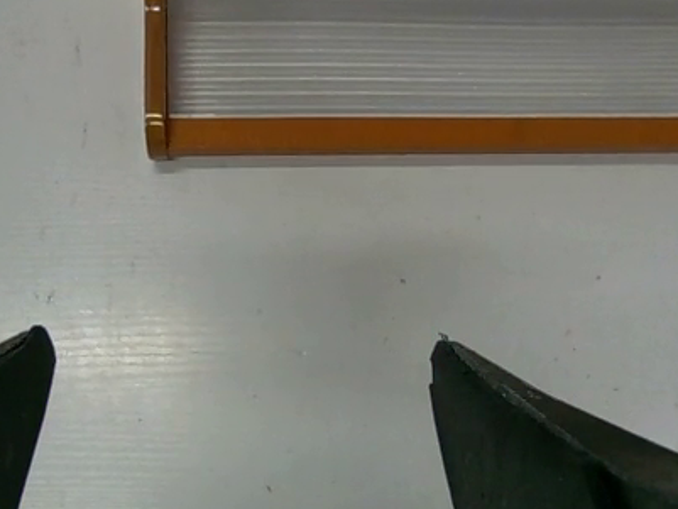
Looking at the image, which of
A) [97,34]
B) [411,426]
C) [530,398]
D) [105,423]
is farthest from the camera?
[97,34]

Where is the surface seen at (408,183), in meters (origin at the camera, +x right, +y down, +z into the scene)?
(0.042, -0.044, 0.421)

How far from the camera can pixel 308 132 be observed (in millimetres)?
396

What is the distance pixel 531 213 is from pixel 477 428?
33.1 cm

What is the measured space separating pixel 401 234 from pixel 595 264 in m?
0.12

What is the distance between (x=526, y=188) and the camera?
43.4cm

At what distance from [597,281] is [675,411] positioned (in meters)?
0.09

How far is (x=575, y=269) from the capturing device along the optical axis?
42.4 centimetres

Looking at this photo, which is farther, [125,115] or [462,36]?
[462,36]

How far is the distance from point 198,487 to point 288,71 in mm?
259

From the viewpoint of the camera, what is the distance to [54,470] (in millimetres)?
339

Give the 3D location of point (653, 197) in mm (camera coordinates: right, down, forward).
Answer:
(200, -37, 448)

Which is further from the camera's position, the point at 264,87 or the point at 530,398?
the point at 264,87

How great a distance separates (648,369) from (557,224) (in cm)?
10.2

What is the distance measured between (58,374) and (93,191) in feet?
0.36

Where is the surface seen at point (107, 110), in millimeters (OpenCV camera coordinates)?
(-144, -89, 399)

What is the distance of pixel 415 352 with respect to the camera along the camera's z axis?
39.2 cm

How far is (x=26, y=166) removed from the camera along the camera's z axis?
381 mm

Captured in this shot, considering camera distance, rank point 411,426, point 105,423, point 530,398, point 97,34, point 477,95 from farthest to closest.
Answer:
point 477,95, point 97,34, point 411,426, point 105,423, point 530,398

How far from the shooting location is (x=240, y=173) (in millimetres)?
403

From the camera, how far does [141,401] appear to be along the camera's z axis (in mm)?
357

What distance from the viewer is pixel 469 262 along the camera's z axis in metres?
0.41

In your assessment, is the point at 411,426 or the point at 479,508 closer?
the point at 479,508
